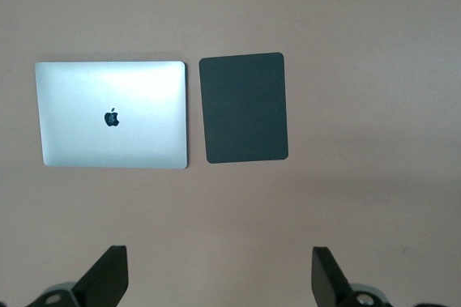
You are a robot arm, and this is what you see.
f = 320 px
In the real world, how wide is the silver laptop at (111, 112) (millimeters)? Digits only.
210
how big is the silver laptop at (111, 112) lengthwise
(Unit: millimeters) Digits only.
304
